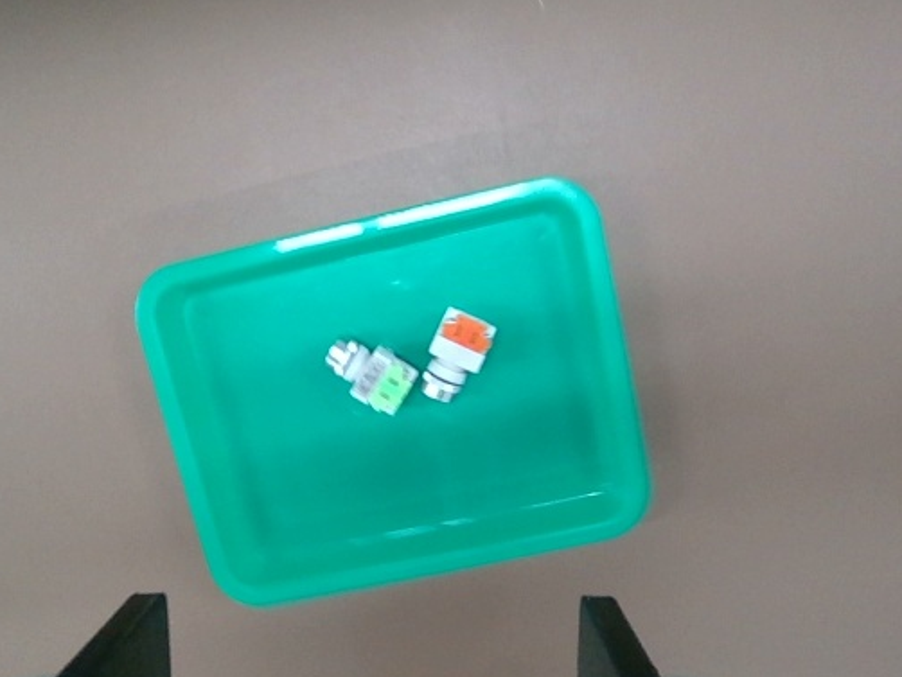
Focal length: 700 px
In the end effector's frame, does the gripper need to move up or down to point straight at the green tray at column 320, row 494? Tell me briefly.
The gripper should go down.
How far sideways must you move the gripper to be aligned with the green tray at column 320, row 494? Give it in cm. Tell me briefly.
Just about 6.8cm to the left.
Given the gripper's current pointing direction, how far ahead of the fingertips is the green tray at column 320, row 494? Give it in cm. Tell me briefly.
Estimated 37.2cm.
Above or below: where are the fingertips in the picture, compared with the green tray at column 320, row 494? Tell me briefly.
The fingertips appear below the green tray at column 320, row 494 in the picture.
